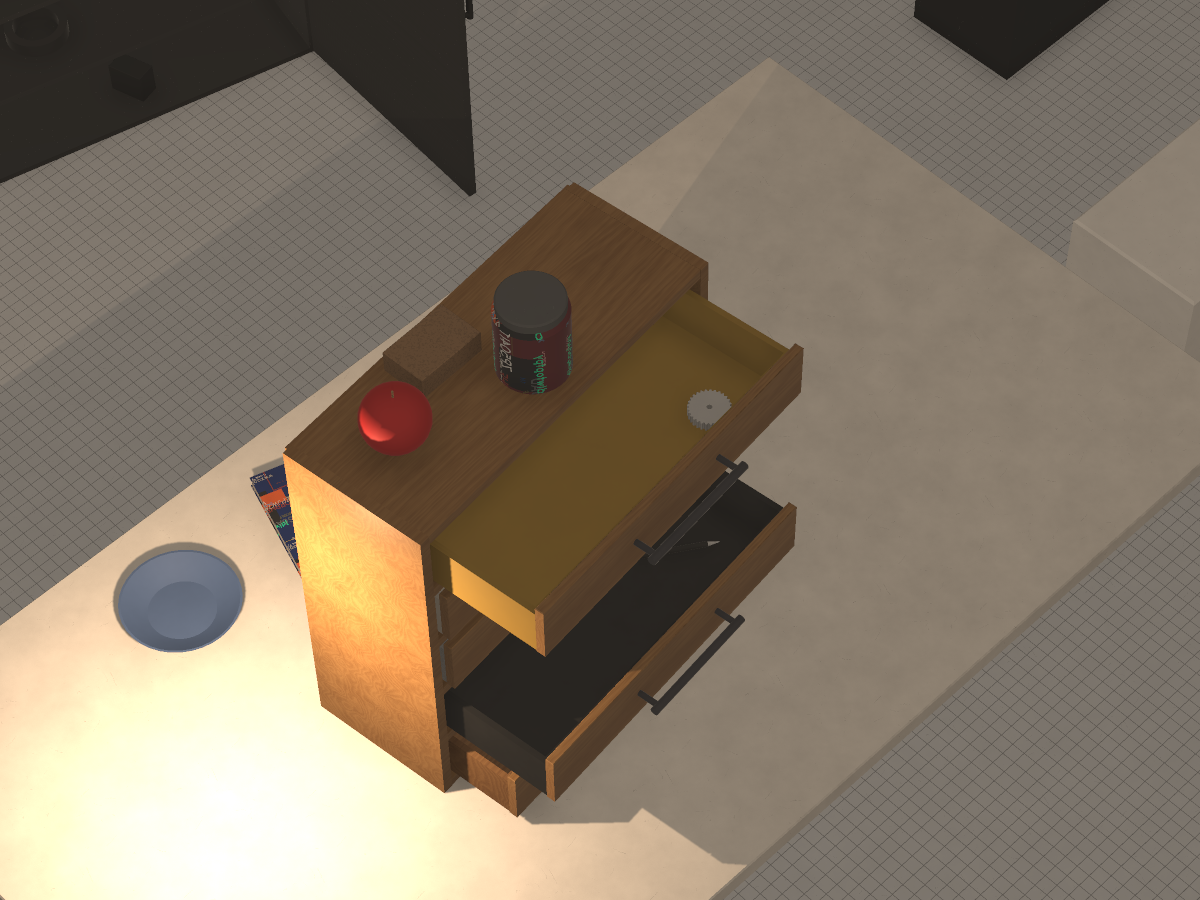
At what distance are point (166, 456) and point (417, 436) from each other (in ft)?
5.107

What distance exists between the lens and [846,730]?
3867 millimetres

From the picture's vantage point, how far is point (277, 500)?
4064mm

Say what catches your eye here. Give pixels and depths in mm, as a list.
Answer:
- plate (180, 601): 3988 mm

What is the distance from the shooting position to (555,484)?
3574 mm

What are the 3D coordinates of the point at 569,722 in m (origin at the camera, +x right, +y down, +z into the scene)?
(-0.036, 0.322, 3.740)

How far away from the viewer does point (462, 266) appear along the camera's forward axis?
5.146 m

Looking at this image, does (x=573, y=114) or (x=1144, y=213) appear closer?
(x=1144, y=213)

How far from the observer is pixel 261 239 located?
17.012 feet

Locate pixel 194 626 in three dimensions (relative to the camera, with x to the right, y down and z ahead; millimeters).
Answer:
(-509, 221, 3965)

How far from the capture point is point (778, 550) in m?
3.853

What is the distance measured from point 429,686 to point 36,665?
588 millimetres

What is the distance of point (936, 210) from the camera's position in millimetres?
4373

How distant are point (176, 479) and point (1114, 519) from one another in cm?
156.0

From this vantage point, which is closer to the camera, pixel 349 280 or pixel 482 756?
pixel 482 756

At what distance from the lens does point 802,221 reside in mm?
4363

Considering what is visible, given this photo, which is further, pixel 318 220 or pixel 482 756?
pixel 318 220

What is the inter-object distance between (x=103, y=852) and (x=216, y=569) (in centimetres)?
41.3
